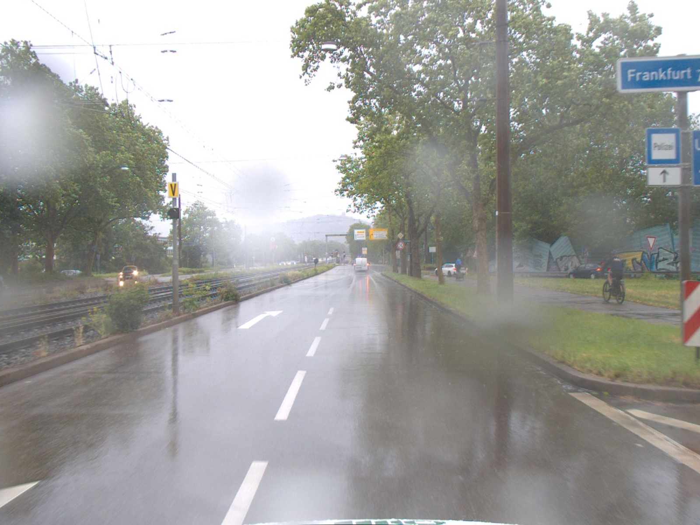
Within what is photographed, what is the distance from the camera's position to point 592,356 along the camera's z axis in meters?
9.25

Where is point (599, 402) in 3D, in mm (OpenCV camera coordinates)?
(3105, 1667, 8800)

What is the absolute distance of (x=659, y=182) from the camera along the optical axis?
38.6 feet

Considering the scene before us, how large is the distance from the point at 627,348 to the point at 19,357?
9.07 meters

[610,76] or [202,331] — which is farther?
[202,331]

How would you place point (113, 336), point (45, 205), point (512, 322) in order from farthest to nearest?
point (45, 205) → point (512, 322) → point (113, 336)

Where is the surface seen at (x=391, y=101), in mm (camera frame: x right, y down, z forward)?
(1706, -6246, 28760)

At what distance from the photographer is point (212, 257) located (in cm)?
1881

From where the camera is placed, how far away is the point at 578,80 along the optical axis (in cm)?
1209

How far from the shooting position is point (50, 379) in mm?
9085

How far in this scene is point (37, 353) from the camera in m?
11.1

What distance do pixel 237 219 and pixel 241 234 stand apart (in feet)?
1.44

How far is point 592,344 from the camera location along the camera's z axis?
10.5 m

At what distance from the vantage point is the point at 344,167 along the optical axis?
63.4 m

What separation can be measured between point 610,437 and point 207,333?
39.9 feet

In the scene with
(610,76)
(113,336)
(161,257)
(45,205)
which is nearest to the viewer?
(610,76)

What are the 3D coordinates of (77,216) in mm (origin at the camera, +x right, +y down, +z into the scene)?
(-26178, -4175, 67960)

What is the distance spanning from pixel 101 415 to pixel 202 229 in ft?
39.8

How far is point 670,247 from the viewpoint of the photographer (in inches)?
309

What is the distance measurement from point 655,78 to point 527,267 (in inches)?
2617

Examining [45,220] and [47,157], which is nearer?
[47,157]

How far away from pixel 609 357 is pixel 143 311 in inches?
336

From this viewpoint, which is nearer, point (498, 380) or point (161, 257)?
point (498, 380)
